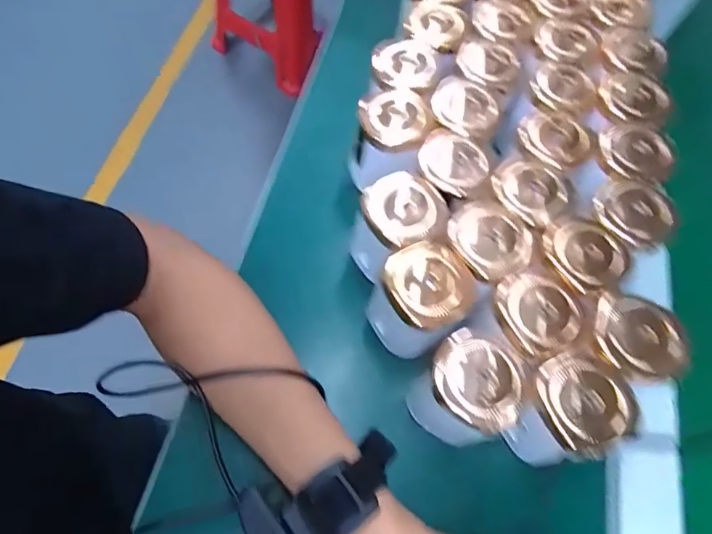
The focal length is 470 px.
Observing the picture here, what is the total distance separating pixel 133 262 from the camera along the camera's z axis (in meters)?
0.28

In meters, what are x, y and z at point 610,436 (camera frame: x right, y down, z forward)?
(0.144, 0.097, 0.283)

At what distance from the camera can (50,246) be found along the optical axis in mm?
249

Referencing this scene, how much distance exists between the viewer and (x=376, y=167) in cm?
39.1

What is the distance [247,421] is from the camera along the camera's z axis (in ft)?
0.93

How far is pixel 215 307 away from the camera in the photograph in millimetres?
306

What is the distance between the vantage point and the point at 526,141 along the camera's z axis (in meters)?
0.38

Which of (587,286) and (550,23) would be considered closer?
(587,286)

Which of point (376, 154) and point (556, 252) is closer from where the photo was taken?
point (556, 252)

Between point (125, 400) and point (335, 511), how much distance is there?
0.562 ft

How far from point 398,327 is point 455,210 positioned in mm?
94

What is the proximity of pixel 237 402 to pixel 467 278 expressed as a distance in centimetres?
17.1

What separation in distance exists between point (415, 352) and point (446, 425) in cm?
5.4

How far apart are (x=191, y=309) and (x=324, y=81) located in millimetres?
267

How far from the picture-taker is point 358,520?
0.25 meters

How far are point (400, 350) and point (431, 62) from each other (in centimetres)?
24.0

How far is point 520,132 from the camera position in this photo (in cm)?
38.2

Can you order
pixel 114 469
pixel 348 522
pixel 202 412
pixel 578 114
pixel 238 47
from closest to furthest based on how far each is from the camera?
pixel 348 522
pixel 202 412
pixel 114 469
pixel 578 114
pixel 238 47

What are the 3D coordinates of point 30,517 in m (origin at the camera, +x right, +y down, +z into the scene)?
(-0.241, 0.186, 0.322)

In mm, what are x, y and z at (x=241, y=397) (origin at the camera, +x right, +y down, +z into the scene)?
(-71, 80, 281)

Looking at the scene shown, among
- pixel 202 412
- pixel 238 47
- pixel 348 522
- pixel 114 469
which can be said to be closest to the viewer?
pixel 348 522

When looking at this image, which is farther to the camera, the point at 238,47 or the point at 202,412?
the point at 238,47

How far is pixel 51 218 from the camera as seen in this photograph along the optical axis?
0.24 meters
